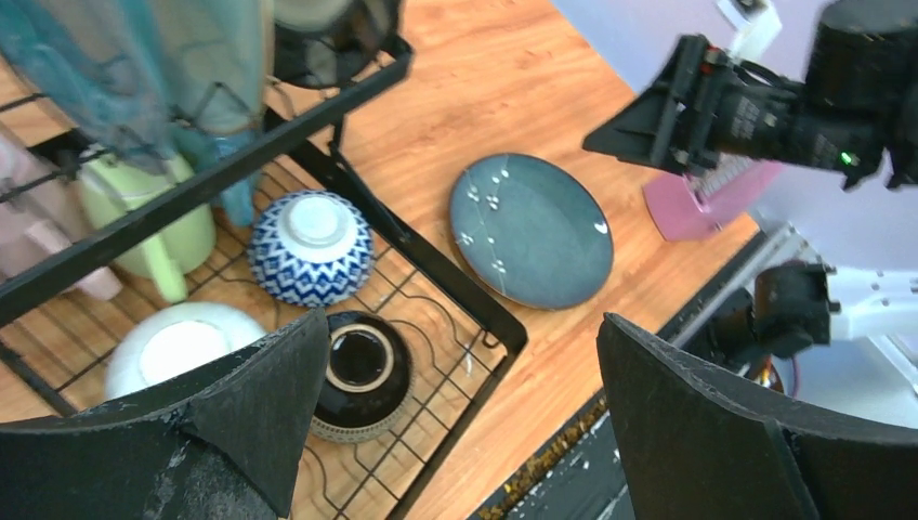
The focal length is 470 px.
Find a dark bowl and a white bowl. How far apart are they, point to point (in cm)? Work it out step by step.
Dark bowl: at (368, 387), depth: about 35.0 cm
White bowl: at (196, 330), depth: about 32.2 cm
Difference across the image: about 12.3 cm
Depth difference = 35.0 - 32.2 = 2.8 cm
Total distance = sqrt(difference across the image^2 + depth difference^2) = sqrt(12.3^2 + 2.8^2) = 12.6 cm
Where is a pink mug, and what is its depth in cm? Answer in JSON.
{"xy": [42, 222], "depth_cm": 30.8}
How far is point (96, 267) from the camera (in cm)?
18.8
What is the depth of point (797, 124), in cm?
34.1
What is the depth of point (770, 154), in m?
0.36
